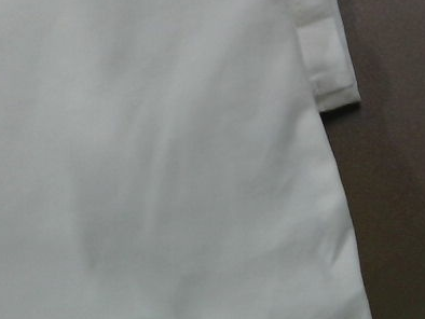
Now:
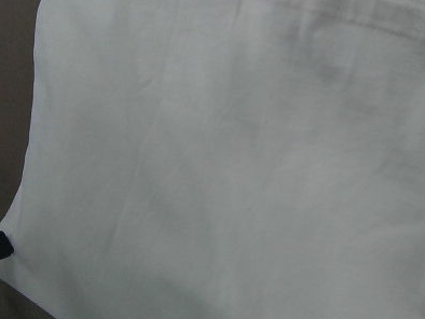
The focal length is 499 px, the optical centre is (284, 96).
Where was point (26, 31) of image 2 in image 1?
out of view
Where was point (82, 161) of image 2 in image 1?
out of view
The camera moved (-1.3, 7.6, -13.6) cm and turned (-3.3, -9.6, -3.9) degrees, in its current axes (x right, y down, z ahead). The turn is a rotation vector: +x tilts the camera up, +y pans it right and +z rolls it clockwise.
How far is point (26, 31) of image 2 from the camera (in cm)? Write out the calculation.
Match in image 1: out of view, so can't triangulate
Depth: about 42.7 cm
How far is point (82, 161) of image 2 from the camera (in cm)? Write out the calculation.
Match in image 1: out of view, so can't triangulate
Depth: about 39.3 cm
